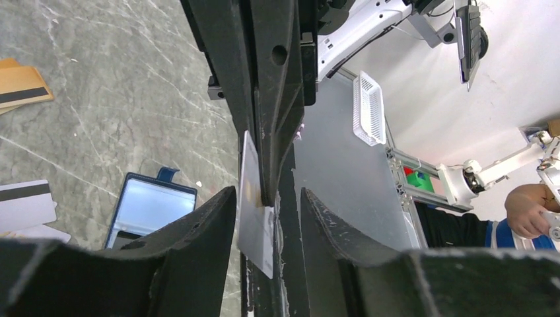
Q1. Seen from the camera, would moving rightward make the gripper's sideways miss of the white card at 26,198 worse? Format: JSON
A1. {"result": "yes"}

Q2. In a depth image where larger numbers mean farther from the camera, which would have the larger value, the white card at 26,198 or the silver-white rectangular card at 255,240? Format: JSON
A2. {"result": "the white card"}

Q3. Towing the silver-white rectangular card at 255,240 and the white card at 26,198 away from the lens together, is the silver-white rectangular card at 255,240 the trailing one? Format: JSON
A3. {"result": "yes"}

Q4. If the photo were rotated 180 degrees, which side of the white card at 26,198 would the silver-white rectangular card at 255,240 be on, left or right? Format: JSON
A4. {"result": "left"}

